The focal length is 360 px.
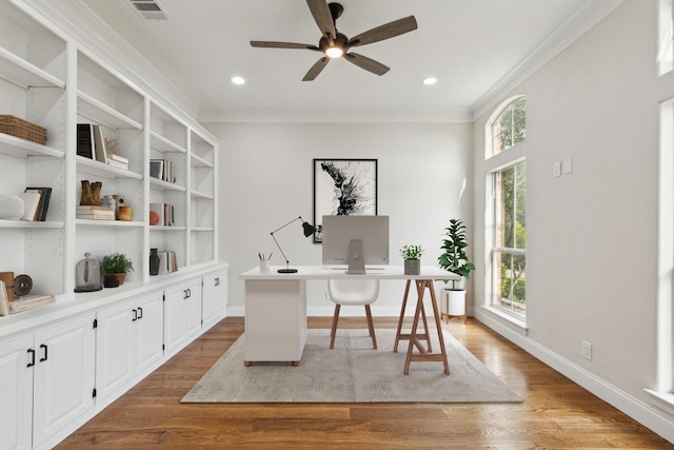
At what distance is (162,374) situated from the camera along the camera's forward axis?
2900 mm

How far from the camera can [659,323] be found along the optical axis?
206cm

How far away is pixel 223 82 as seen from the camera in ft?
13.0

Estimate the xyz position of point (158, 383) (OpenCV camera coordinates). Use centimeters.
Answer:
(-135, 119, 274)

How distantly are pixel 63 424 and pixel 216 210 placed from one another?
3013 millimetres

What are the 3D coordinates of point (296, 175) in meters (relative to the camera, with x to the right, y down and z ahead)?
(-0.55, -0.67, 4.93)

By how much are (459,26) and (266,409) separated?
10.3ft

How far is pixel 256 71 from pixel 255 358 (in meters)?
2.75

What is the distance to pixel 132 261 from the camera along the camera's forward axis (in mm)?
2979

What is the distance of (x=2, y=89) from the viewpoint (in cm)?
208

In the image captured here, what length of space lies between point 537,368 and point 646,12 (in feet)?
8.60

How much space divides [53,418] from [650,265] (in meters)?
3.42

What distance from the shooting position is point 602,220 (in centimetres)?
249

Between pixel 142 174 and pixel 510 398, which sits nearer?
pixel 510 398

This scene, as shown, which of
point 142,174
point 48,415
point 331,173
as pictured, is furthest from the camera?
point 331,173

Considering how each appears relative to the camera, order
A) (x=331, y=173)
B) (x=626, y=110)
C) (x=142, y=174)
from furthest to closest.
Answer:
(x=331, y=173) → (x=142, y=174) → (x=626, y=110)

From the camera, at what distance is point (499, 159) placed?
4148 millimetres

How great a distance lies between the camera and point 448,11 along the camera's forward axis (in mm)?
2670

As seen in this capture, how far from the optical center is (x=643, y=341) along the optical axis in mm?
2156

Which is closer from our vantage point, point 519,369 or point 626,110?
point 626,110

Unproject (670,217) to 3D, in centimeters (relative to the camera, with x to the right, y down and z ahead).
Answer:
(188, -4, 205)

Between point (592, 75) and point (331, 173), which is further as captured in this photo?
point (331, 173)

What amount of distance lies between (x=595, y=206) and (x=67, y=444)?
3584 millimetres
